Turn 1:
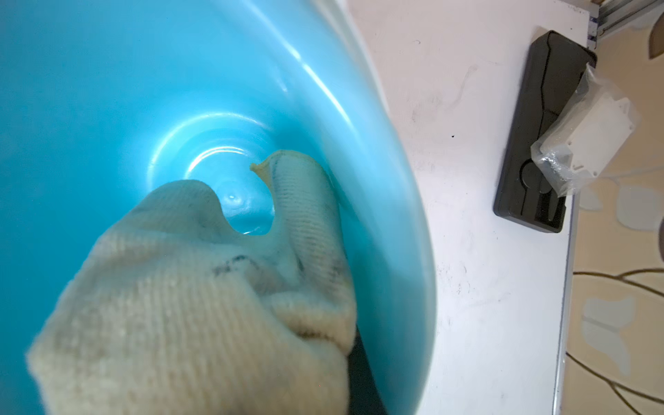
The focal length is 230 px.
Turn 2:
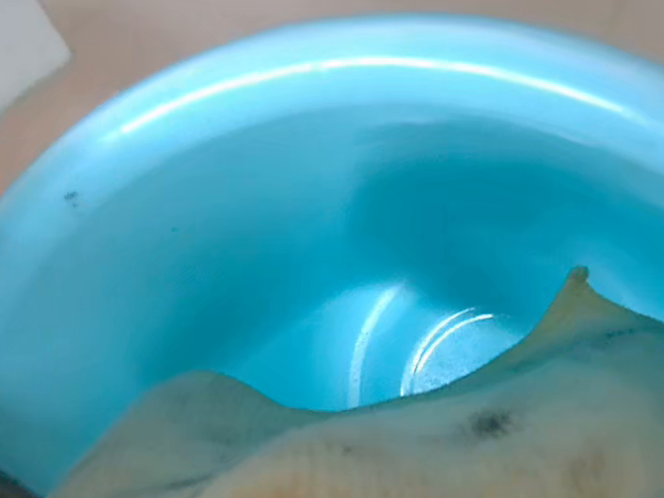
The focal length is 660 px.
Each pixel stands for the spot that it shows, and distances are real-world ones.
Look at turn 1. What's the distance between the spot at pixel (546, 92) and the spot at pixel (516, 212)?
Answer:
Around 6.4 inches.
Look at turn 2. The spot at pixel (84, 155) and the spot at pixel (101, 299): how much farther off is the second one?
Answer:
The spot at pixel (101, 299) is 0.9 inches farther back.
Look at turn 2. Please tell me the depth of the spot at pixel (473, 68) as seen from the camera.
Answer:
I'd estimate 3.7 inches.
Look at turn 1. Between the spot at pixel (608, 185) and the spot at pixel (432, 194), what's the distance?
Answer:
Estimated: 11.9 inches.
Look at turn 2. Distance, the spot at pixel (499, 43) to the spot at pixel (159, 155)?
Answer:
Somewhere around 2.6 inches.
